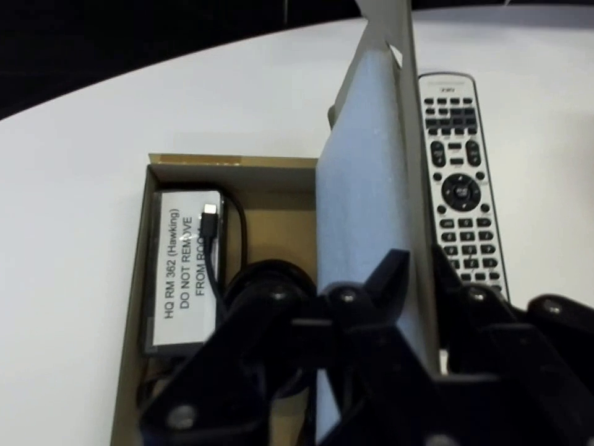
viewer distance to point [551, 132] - 37.3 centimeters
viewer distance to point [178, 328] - 29.0 centimeters
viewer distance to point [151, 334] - 28.9 centimeters
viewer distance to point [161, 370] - 30.3 centimeters
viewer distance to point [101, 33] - 121.4 centimeters
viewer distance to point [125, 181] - 35.0 centimeters
